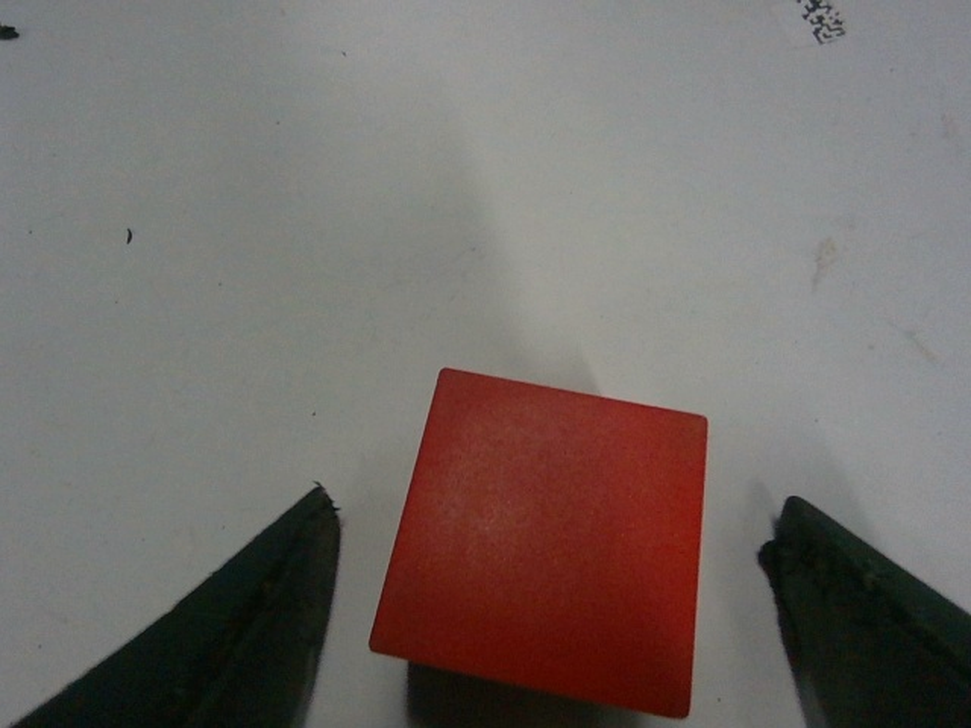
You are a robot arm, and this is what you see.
How far off is the magnetic block from whoever took this picture, in centimetres? Digits only. 7.9
How far off is the white table from whoever took this picture, in centimetres? Digits only. 13.8
From this photo, how wide is the magnetic block, in centimetres? Digits only. 3.9
